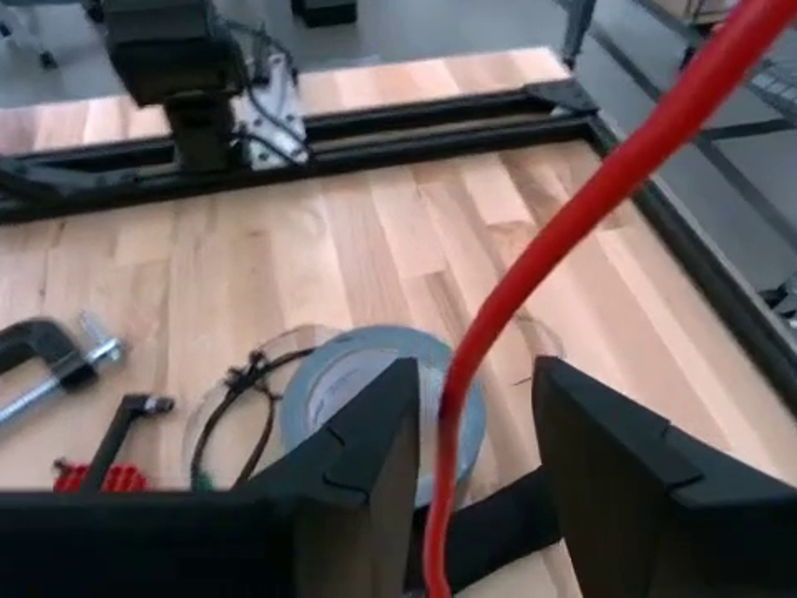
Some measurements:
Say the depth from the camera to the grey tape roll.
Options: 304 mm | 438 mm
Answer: 304 mm
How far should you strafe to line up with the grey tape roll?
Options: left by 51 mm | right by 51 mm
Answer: left by 51 mm
